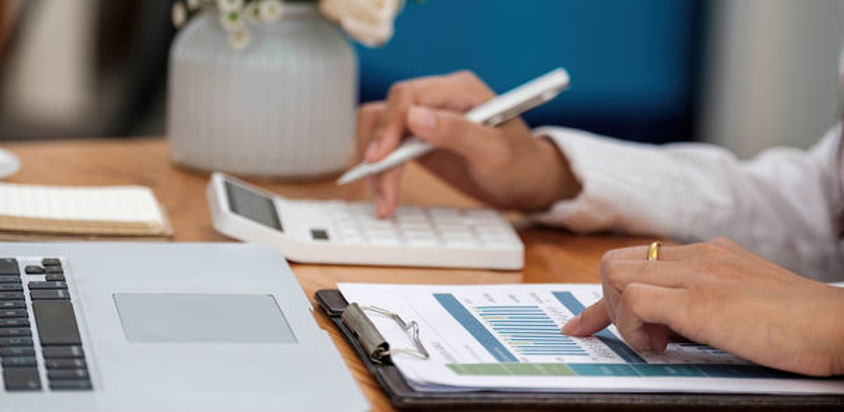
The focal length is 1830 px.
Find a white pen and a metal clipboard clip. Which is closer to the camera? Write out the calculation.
White pen: at (478, 116), depth ≈ 109.7 cm
Metal clipboard clip: at (376, 336), depth ≈ 83.5 cm
Comparison: 83.5 < 109.7
Closer to the camera: metal clipboard clip
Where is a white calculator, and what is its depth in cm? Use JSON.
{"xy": [365, 229], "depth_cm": 103.6}
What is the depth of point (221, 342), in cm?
82.2
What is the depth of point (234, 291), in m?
0.889
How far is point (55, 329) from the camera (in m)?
0.815
